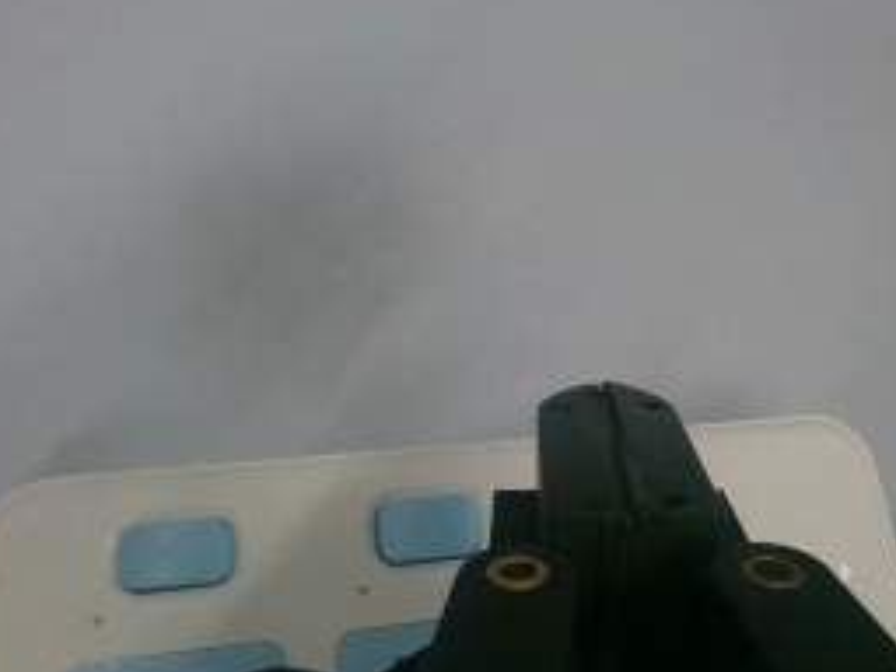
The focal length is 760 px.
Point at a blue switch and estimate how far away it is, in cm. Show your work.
Location: (176, 551)
Edge pixels: (117, 556), (236, 556)
Size in the image = 236 - 117 = 119 px
Physical size: about 1.9 cm
Depth = focal length * physical size / size in the image = 760 * 1.9 / 119 = 12.1 cm
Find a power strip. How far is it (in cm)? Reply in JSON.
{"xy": [99, 649], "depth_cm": 12.4}
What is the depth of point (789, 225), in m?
0.21
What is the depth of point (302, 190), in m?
0.19
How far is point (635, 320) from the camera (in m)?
0.19
